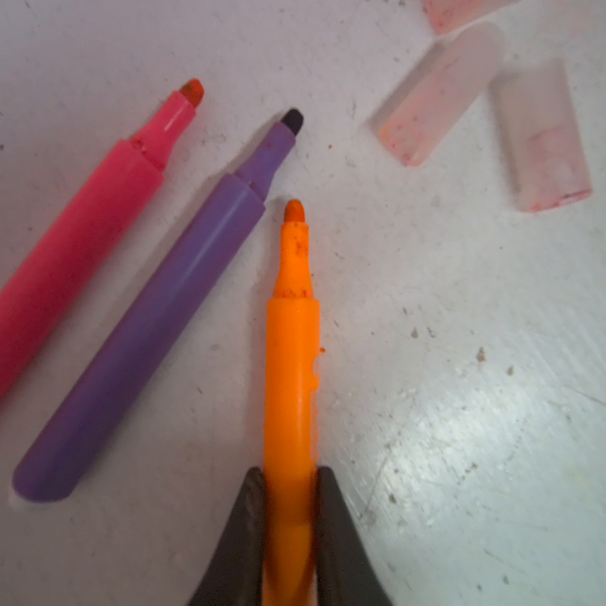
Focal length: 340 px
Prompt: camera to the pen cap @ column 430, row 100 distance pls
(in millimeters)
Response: 95 millimeters.

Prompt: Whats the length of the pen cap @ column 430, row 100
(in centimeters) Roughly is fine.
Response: 5 centimeters.

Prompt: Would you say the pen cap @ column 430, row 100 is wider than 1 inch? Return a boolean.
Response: False

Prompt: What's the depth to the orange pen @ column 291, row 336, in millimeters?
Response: 86 millimeters.

